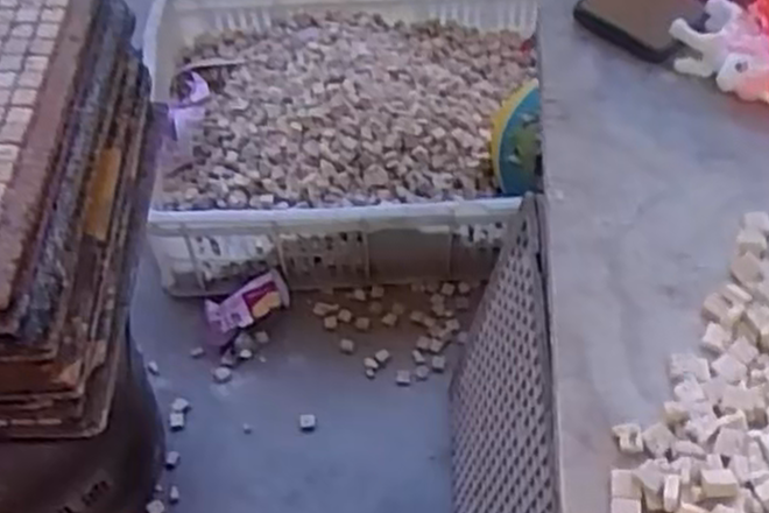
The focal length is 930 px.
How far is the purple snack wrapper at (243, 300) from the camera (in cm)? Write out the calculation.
Edge pixels: (207, 324), (287, 285)
True span ≈ 10.5 cm
Apparent span = √((287 - 207)² + (324 - 285)²) = 89 px
Distance from the camera = focal length · true span / apparent span = 930 · 10.5 / 89 = 109.7 cm
